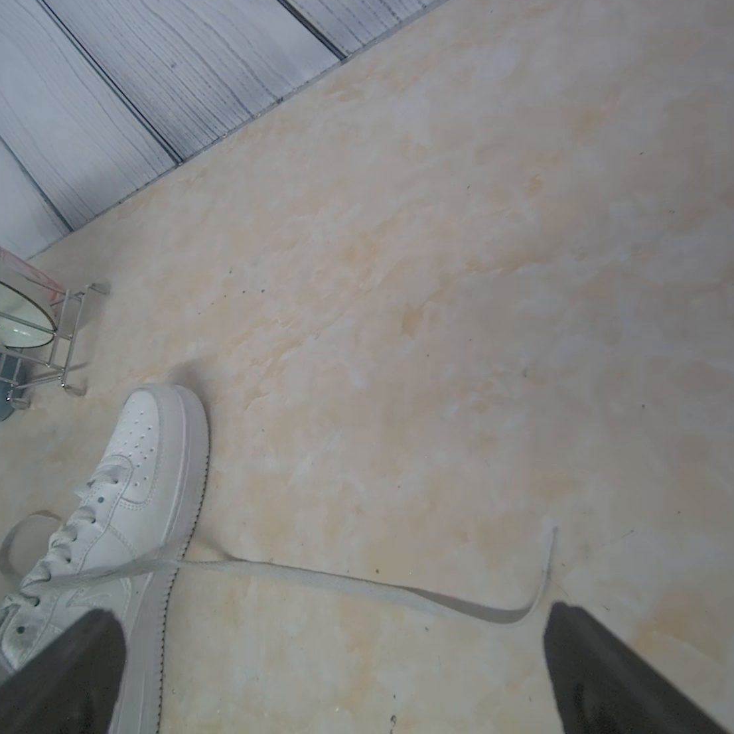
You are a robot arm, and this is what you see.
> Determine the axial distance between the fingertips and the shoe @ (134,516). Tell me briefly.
Looking down the gripper's axis, the fingertips are behind the shoe @ (134,516) by 167 millimeters.
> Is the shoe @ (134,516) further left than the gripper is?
yes
